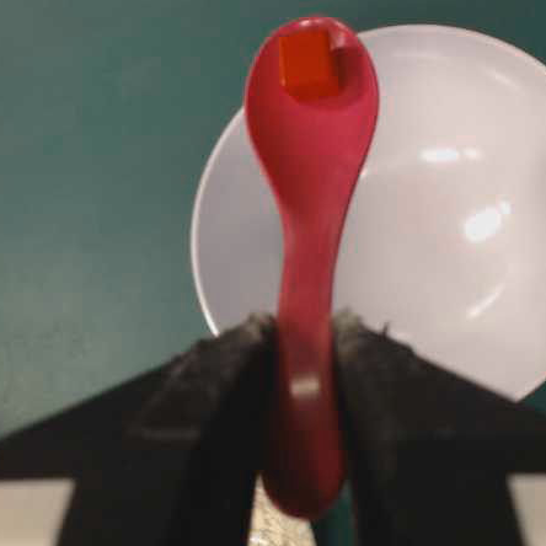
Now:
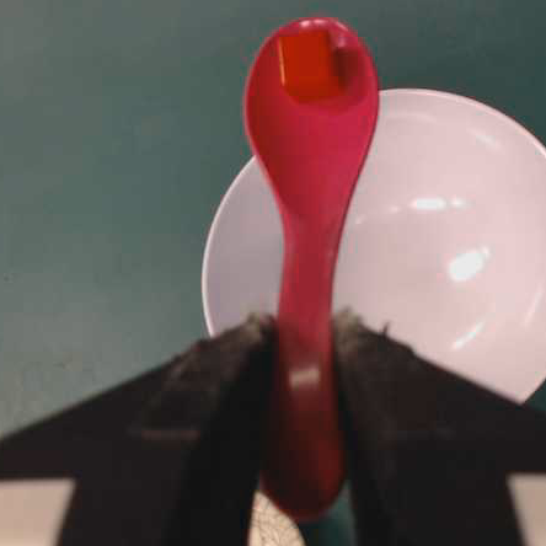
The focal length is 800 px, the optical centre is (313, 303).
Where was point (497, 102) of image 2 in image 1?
[515, 39]
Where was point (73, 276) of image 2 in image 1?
[57, 241]
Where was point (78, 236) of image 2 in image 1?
[61, 198]
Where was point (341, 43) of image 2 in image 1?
moved
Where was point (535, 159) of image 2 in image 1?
out of view
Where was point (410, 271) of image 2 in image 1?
[421, 230]
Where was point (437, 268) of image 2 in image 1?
[450, 227]
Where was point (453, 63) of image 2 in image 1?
out of view
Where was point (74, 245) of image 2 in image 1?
[57, 208]
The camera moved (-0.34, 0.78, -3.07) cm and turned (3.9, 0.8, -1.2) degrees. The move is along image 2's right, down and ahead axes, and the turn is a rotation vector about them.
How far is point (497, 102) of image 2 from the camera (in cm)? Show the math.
Same point in image 1: (515, 39)
Lens distortion: small
Without the rotation = (515, 39) rotated by (-3.9, -0.8, 1.2) degrees = (504, 103)
Parallax in x = 504 - 497 = 7 px, too small to triangulate
Depth ≈ 39.3 cm
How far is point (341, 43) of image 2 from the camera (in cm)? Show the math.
Same point in image 1: it moved, so can't triangulate
Depth ≈ 17.4 cm
